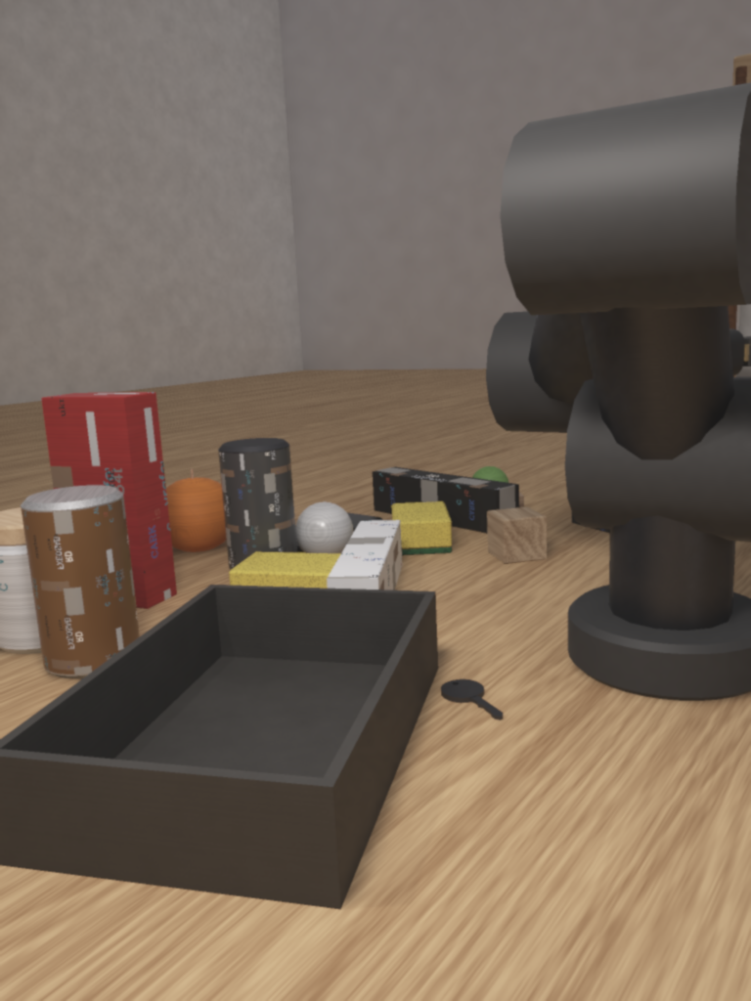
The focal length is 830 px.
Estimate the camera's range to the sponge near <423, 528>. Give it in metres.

0.807

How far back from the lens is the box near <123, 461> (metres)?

0.669

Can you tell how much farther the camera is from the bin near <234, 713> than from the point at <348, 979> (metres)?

0.200

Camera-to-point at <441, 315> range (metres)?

3.695

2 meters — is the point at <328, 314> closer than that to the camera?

no

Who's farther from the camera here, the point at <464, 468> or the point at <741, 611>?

point at <464, 468>

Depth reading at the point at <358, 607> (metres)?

0.545

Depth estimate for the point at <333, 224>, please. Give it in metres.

3.936

